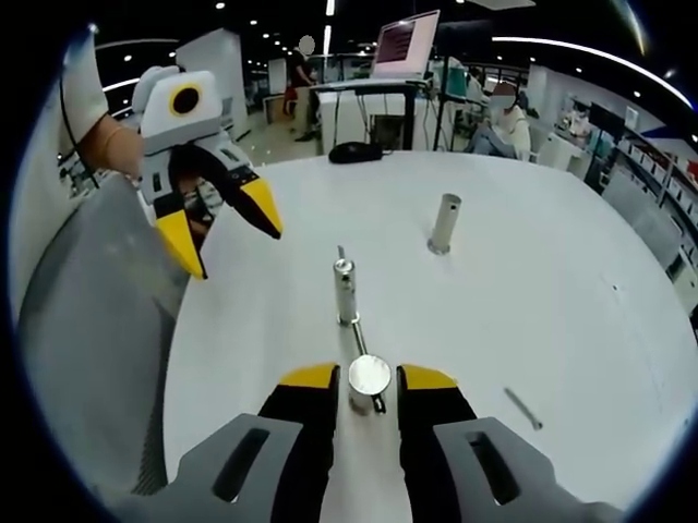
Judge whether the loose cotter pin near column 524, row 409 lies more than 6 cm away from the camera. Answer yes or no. Yes
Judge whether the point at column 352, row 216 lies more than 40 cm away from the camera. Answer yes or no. No
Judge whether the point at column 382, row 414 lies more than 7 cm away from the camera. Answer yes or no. Yes
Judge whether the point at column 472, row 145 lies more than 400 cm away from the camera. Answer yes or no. No
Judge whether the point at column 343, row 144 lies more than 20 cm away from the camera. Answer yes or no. Yes
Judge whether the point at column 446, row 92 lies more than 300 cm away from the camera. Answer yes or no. No
